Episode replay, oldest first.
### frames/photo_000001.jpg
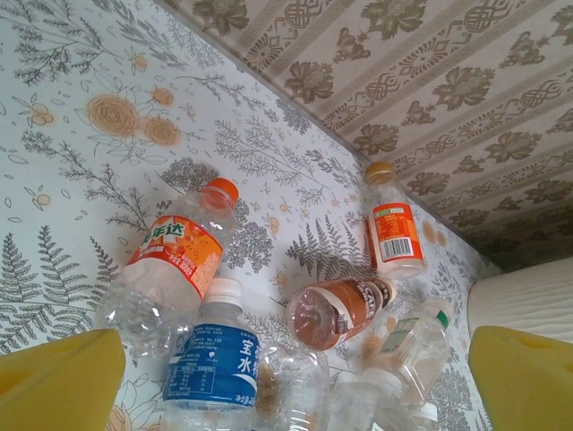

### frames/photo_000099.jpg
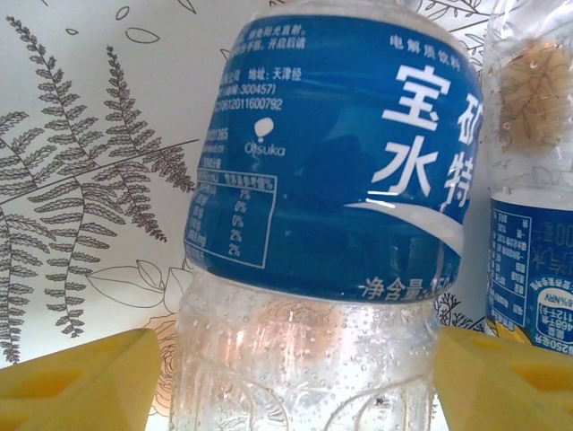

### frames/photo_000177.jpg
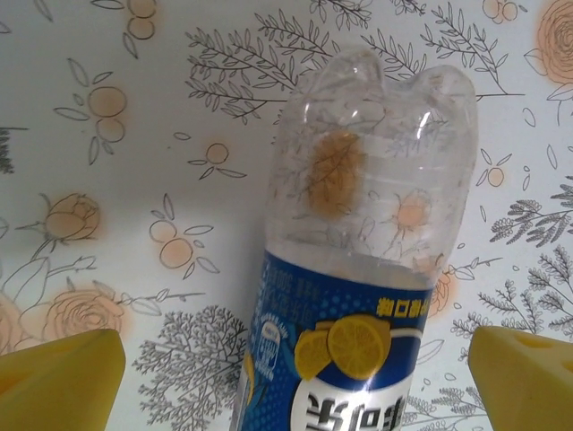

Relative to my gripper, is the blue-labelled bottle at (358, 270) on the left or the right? right
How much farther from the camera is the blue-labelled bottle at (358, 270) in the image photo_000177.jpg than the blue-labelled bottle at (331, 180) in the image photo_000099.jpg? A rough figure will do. 4 centimeters
